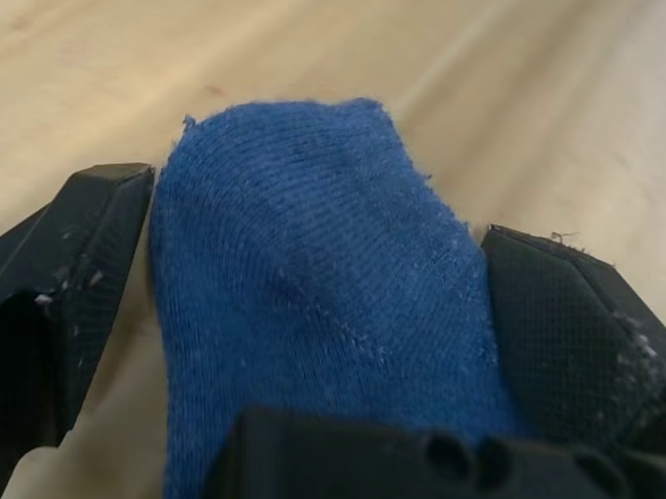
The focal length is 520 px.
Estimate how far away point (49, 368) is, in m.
0.066
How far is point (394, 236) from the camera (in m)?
0.101
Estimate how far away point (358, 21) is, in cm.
15.5
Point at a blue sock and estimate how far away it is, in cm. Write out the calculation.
Pixel: (321, 287)
Endpoints: (159, 318), (475, 248)
Size in pixels = √((475 − 159)² + (318 − 248)²) = 324 px
Real size ≈ 6.2 cm
Depth = focal length × real size / size in pixels = 520 × 6.2 / 324 = 10.0 cm
